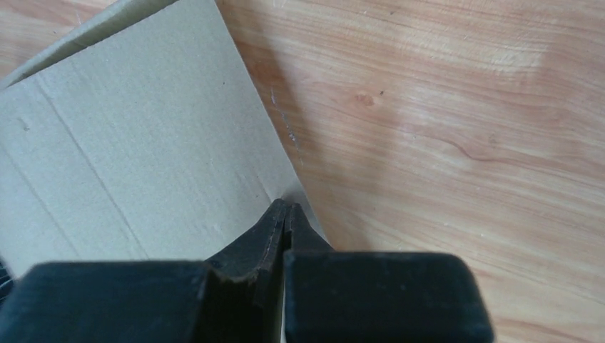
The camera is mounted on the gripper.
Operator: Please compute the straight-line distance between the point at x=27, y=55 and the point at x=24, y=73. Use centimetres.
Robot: 1.7
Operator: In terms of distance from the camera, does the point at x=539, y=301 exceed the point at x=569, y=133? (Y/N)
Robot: Y
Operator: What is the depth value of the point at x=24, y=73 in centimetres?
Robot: 18.0
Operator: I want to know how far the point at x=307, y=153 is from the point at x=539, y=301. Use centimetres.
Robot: 15.0
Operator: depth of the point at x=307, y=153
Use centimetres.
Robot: 16.7
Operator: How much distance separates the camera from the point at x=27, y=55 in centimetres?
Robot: 18.8
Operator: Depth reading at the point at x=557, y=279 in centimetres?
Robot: 15.9
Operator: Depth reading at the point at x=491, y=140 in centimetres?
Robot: 14.4
